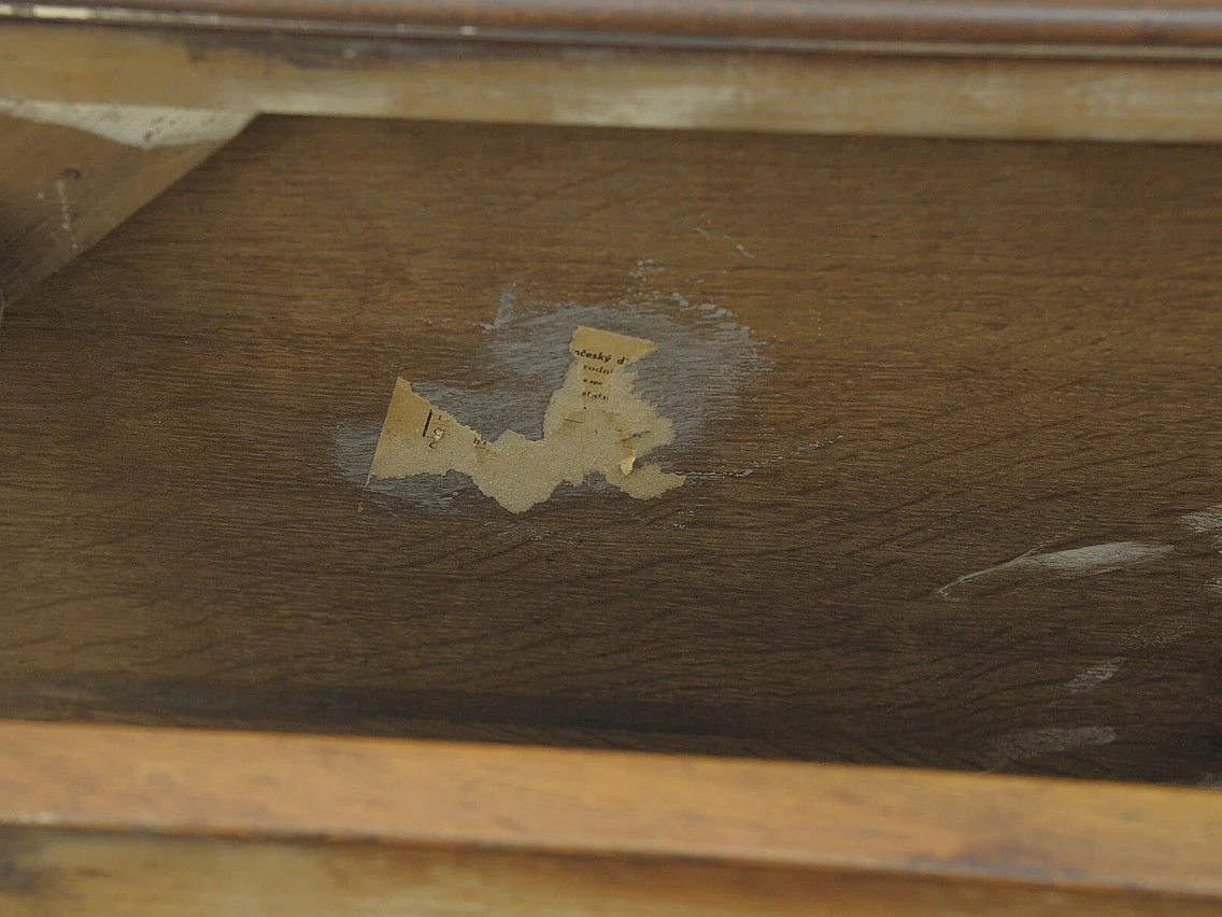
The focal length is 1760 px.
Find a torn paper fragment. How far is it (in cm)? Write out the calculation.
Location: (564, 447)
Endpoints: (371, 460), (671, 422)
Size in pixels = sqrt((671 - 371)^2 + (460 - 422)^2) = 302 px
True size ≈ 8.0 cm
Distance from the camera = focal length * true size / size in pixels = 1760 * 8.0 / 302 = 46.6 cm
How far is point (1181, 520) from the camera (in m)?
0.474
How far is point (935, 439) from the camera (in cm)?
45.5
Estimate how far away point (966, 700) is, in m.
0.541
